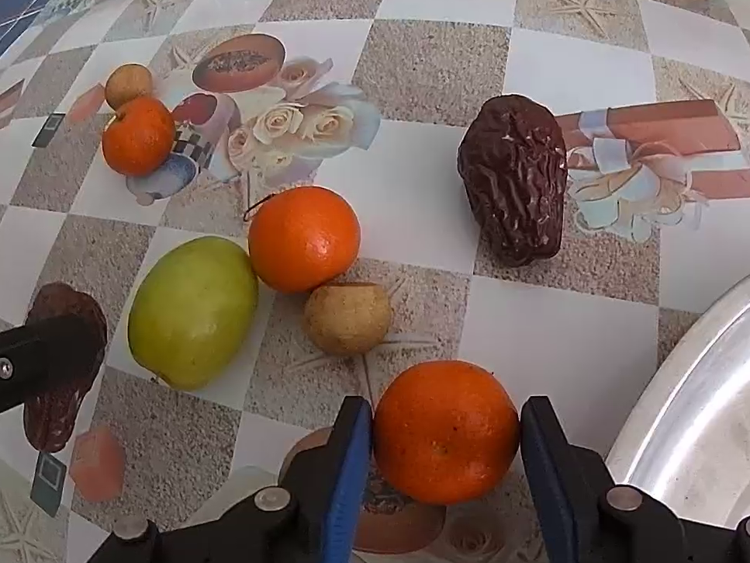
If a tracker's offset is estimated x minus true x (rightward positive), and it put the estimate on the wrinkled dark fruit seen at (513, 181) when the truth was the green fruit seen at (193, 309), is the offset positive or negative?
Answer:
Positive
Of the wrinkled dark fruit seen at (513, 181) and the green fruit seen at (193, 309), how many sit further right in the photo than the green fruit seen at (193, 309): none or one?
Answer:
One
